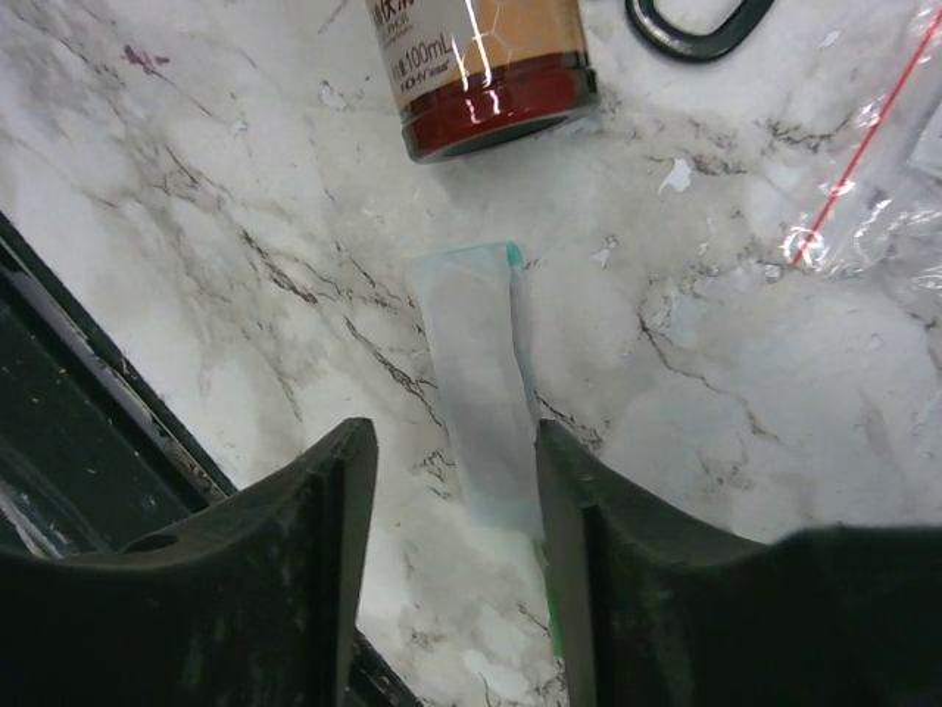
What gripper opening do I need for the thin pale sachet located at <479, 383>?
Around 0.029 meters.
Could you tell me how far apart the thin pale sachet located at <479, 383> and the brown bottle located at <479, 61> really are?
Around 0.093 meters.
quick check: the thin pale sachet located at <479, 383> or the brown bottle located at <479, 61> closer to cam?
The brown bottle.
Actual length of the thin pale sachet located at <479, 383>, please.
Around 0.091 meters.
